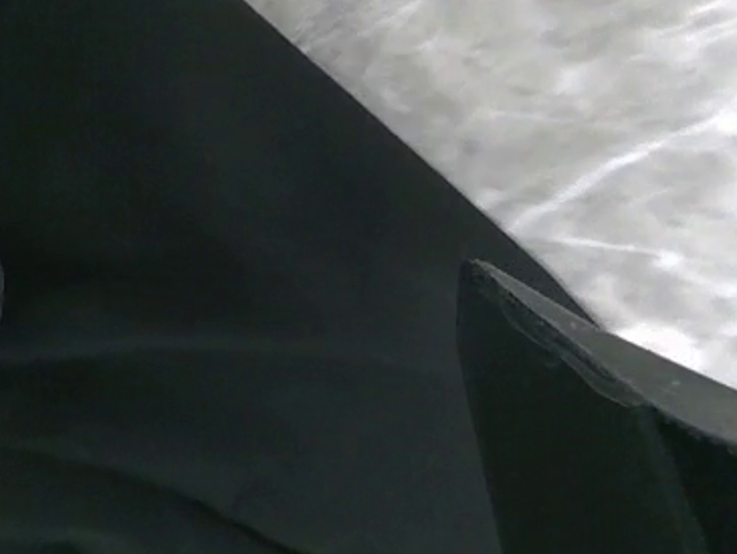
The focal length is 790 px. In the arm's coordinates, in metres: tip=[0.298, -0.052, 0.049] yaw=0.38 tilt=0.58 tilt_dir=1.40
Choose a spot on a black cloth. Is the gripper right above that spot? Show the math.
Black cloth: at (223, 464)
Spot straight below the gripper: (181, 197)
Gap right in the image ≈ 0.010 m
Gap up in the image ≈ -0.081 m
Image right, in the arm's axes = (cos(yaw), sin(yaw)) = (cos(0.38), sin(0.38)) = (0.929, 0.371)
Image up, in the arm's axes = (-sin(yaw), cos(yaw)) = (-0.371, 0.929)
Move = gap right × image right + gap up × image up = 0.010 × (0.929, 0.371) + (-0.081) × (-0.371, 0.929) = (0.039, -0.072) m
Goal = tip + move = (0.298, -0.052) + (0.039, -0.072) = (0.337, -0.124) m
Distance to move = √(0.039² + (-0.072)²) = 0.082 m
Lined up (within 0.02 m)? 0.082 ≥ 0.02, so no
